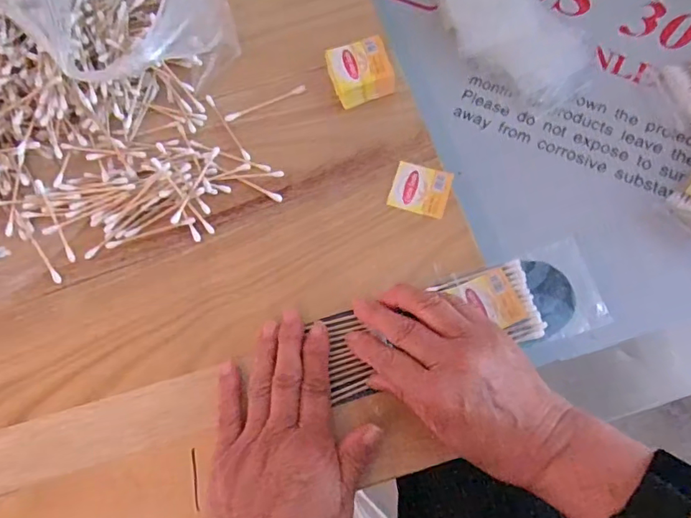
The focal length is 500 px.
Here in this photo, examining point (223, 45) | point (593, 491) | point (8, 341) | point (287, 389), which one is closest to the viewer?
point (593, 491)

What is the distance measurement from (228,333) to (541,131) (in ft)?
1.066

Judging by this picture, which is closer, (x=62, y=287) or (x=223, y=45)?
(x=62, y=287)

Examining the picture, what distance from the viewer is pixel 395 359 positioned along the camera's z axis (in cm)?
30.4

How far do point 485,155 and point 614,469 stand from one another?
0.912 ft

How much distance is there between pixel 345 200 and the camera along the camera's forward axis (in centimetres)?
38.0

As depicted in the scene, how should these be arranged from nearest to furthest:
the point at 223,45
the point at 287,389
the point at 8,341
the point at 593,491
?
the point at 593,491, the point at 287,389, the point at 8,341, the point at 223,45

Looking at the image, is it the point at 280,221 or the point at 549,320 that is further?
the point at 280,221

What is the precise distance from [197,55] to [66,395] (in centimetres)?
28.1

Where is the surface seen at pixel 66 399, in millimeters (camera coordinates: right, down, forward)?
(-196, 98, 347)

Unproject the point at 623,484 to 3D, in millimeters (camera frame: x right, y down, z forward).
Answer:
(142, 115, 253)

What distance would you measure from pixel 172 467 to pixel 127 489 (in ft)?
0.109

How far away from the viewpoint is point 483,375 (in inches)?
10.91

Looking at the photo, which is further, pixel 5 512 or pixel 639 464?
pixel 5 512

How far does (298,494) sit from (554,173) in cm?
33.7

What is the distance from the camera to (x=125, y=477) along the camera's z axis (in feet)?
1.074

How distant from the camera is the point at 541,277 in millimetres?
353

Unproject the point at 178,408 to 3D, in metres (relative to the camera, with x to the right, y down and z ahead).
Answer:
(-0.112, 0.101, 0.334)

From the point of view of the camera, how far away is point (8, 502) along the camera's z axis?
32.6cm

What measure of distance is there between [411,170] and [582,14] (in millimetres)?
266

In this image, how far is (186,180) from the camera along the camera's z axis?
376 mm

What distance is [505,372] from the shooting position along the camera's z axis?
283 mm

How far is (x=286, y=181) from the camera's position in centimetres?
38.6
